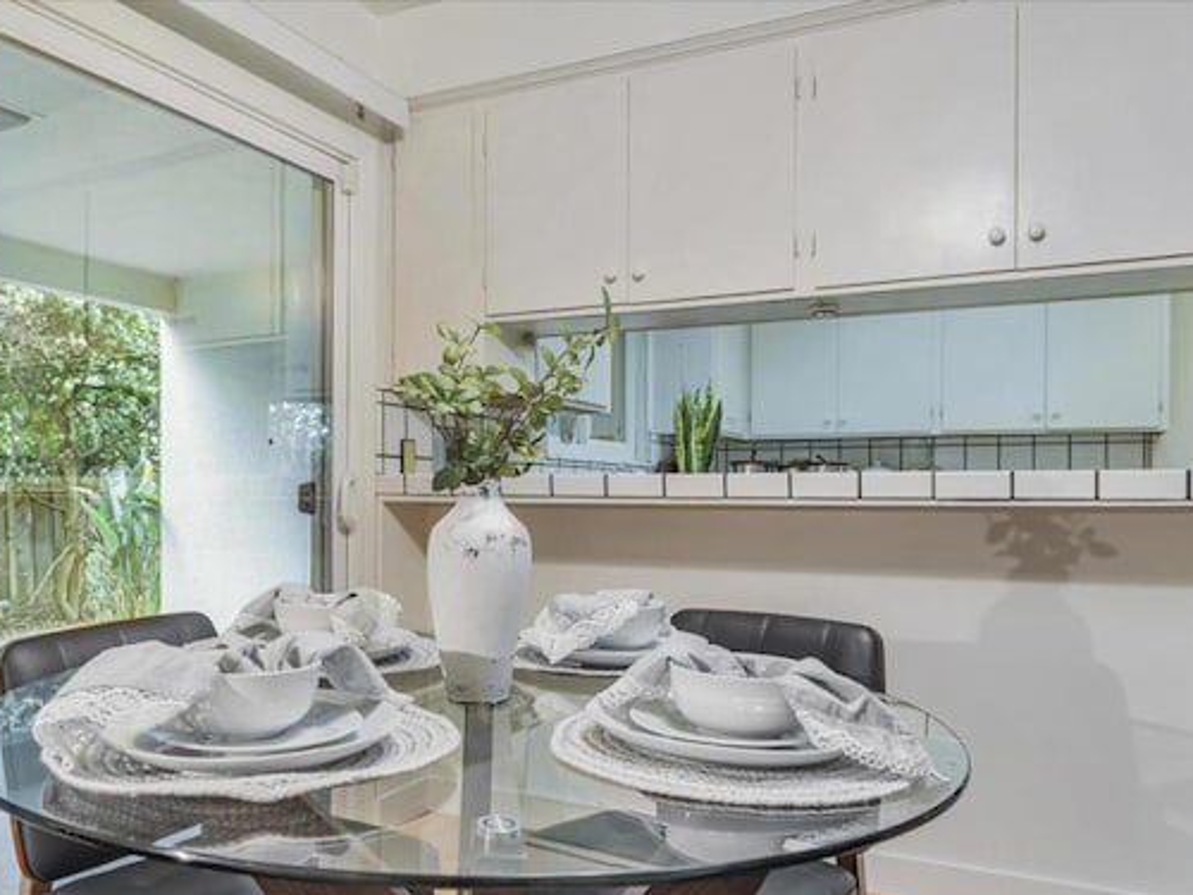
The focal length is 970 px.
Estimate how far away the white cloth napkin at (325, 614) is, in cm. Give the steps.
Edges: (238, 612), (400, 627)
Real span ≈ 26.7 cm
Span in the image = √((400 − 238)² + (627 − 612)²) = 163 px
Distance from the camera = focal length × real span ÷ span in the image = 970 × 26.7 ÷ 163 = 158.9 cm
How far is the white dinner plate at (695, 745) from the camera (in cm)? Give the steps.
Edges: (589, 710), (837, 759)
Real span ≈ 25.4 cm
Span in the image = √((837 − 589)² + (759 − 710)²) = 253 px
Distance from the camera = focal length × real span ÷ span in the image = 970 × 25.4 ÷ 253 = 97.4 cm
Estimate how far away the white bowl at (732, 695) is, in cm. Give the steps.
Edges: (668, 693), (794, 713)
Real span ≈ 13.1 cm
Span in the image = √((794 − 668)² + (713 − 693)²) = 128 px
Distance from the camera = focal length × real span ÷ span in the image = 970 × 13.1 ÷ 128 = 99.3 cm
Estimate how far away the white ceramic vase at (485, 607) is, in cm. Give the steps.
Edges: (478, 487), (478, 703)
Real span ≈ 28.7 cm
Span in the image = 703 − 487 = 216 px
Distance from the camera = focal length × real span ÷ span in the image = 970 × 28.7 ÷ 216 = 128.9 cm
